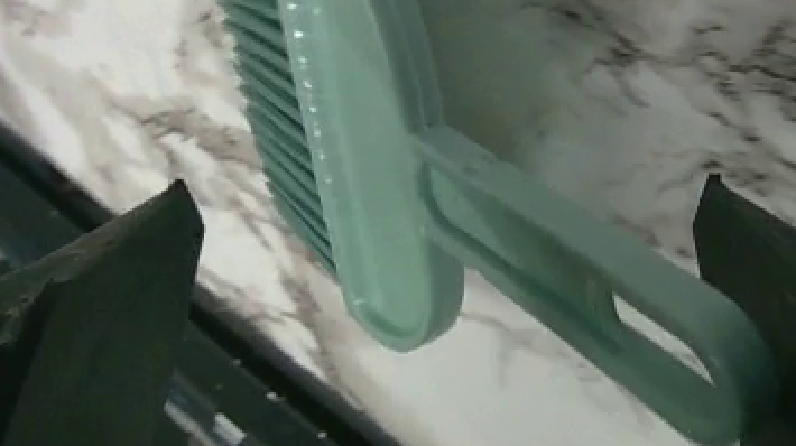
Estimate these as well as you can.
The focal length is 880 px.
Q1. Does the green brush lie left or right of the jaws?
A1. left

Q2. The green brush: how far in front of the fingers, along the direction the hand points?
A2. 0.9in

